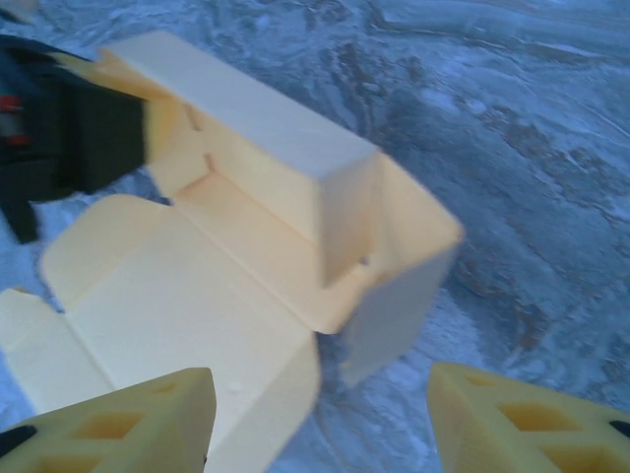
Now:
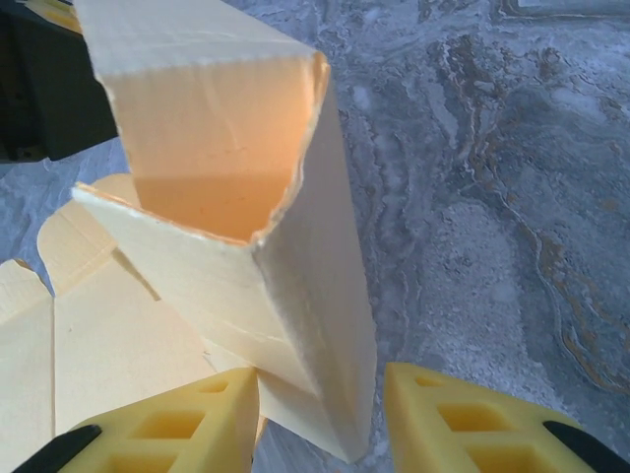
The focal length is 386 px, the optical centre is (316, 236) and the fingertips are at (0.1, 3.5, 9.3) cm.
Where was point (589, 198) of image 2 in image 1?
[456, 169]
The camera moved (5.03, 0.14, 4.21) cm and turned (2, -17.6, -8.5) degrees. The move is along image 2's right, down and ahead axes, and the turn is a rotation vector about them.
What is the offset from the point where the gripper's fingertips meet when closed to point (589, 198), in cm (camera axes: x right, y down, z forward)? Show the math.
In image 1: (456, 169)
Lens distortion: small, but there's too little parallax to triangulate reliably
Depth by eye ≈ 21.4 cm
Right of the camera ≈ 15.3 cm
Down from the camera ≈ -2.2 cm
Offset = (right, down, depth) − fingertips = (15.3, -2.2, 21.4) − (0.1, 3.5, 9.3) = (15.2, -5.7, 12.1) cm
Between the fingers? no
